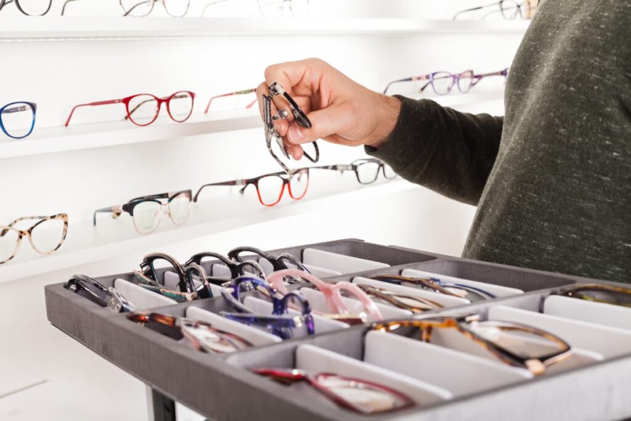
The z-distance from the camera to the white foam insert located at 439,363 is 0.829 m.
